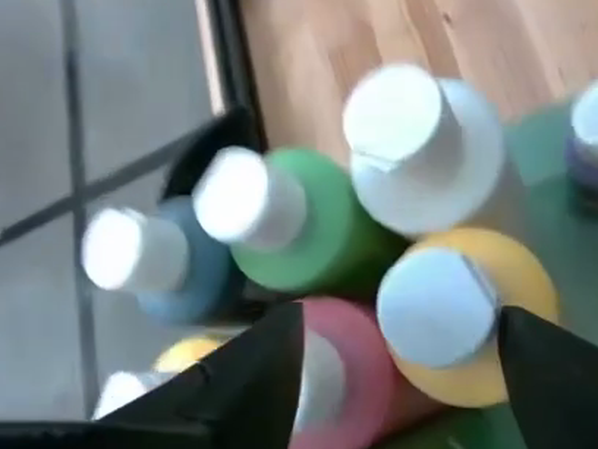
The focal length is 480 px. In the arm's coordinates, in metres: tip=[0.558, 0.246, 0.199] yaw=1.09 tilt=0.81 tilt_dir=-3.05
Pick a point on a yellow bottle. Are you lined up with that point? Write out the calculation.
Yellow bottle: at (465, 316)
Going straight down, the gripper lands at: (407, 338)
Error right in the image: about 0.013 m
Error up in the image: about 0.005 m
Image right, in the arm's axes = (cos(yaw), sin(yaw)) = (cos(1.09), sin(1.09)) = (0.462, 0.887)
Image up, in the arm's axes = (-sin(yaw), cos(yaw)) = (-0.887, 0.462)
Move = error right * image right + error up * image up = 0.013 * (0.462, 0.887) + 0.005 * (-0.887, 0.462) = (0.002, 0.014) m
New position = tip + move = (0.558, 0.246) + (0.002, 0.014) = (0.560, 0.260) m
Length of the move = sqrt(0.002^2 + 0.014^2) = 0.014 m
Lined up (within 0.02 m)? 0.014 < 0.02, so yes
